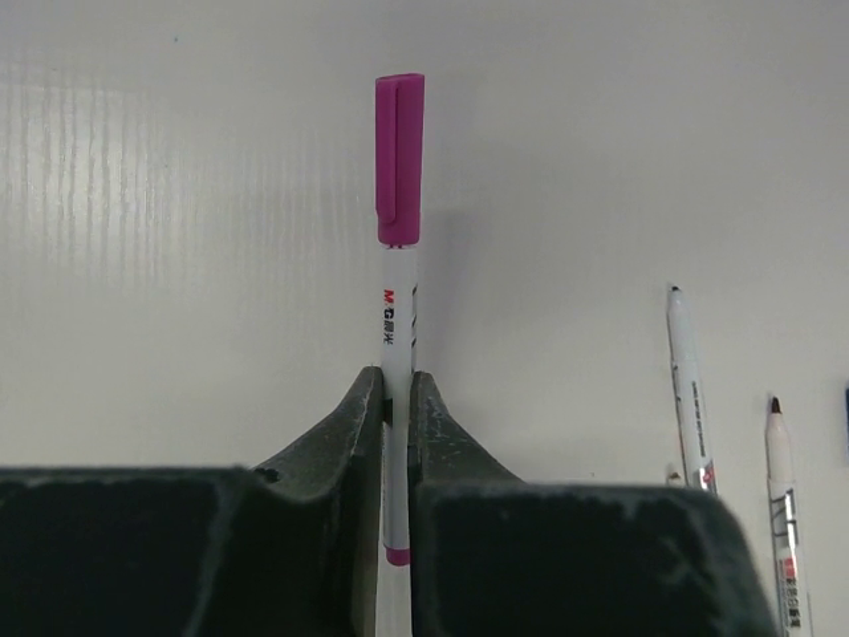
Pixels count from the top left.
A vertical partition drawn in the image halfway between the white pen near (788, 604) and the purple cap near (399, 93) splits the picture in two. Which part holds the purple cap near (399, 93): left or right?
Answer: left
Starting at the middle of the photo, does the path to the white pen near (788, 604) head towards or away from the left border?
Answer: away from
